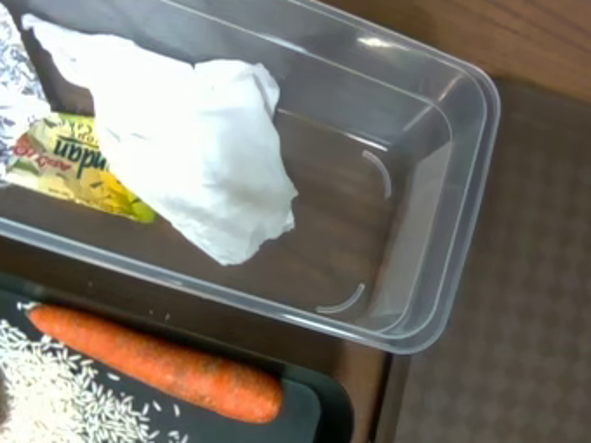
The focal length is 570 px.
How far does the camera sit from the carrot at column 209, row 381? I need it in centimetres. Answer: 28.3 cm from the camera.
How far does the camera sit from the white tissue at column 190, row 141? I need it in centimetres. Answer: 29.0 cm from the camera.
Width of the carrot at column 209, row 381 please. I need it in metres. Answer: About 0.024 m, judging by the image.
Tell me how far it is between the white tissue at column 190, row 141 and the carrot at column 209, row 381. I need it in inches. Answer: Close to 4.8 in.
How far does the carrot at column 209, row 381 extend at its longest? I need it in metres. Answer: Around 0.130 m long.
